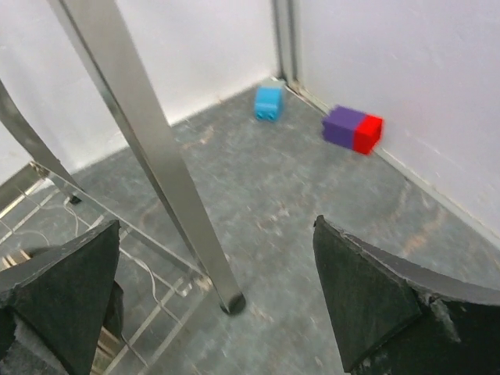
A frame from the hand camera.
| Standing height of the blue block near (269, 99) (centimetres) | 3 |
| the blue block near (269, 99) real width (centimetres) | 4 |
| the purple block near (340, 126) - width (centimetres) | 4 |
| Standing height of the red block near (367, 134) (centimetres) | 3 |
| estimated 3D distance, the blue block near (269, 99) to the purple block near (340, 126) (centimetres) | 11 |
